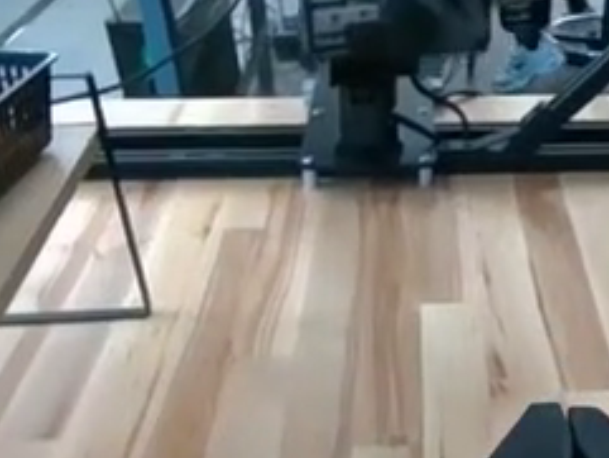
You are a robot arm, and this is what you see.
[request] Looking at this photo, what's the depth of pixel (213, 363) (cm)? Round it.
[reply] Seen from the camera, pixel (213, 363) lies at a depth of 58 cm.
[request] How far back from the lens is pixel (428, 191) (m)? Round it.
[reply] The camera sees pixel (428, 191) at a depth of 0.76 m.
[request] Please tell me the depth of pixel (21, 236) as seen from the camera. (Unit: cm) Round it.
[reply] From where the picture was taken, pixel (21, 236) is about 46 cm away.
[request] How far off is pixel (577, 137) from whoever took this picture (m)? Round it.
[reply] The camera sees pixel (577, 137) at a depth of 0.78 m.
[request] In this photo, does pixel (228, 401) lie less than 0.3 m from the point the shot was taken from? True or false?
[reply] false
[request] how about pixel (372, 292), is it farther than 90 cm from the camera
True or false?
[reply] false
